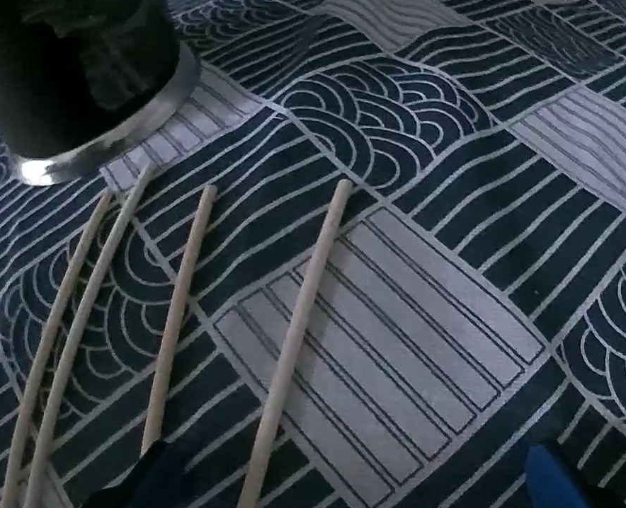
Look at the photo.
Distance of pixel (251, 322) from the lens in mm? No need to be exact. Answer: The camera is 132 millimetres from pixel (251, 322).
Tell me which of pixel (414, 386) and pixel (382, 257) is more distant from the lens. Answer: My answer is pixel (382, 257).
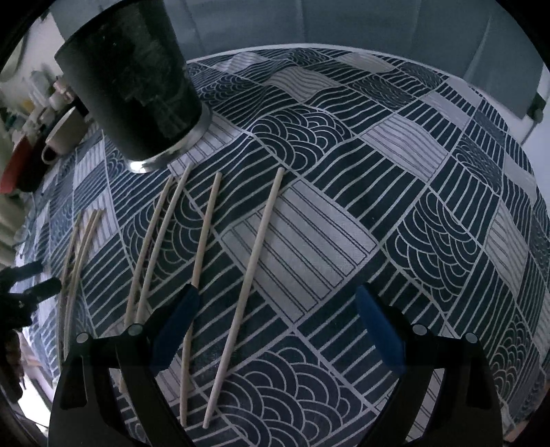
Distance of pixel (265, 265) from the lens in mm? No need to be exact. Answer: The camera is 129 millimetres from pixel (265, 265).
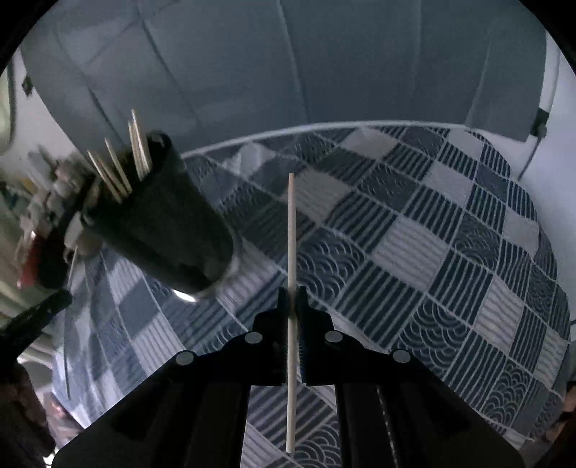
Distance of pixel (149, 296) from the lens in mm? No need to be exact. Answer: The camera is 264 millimetres from pixel (149, 296).
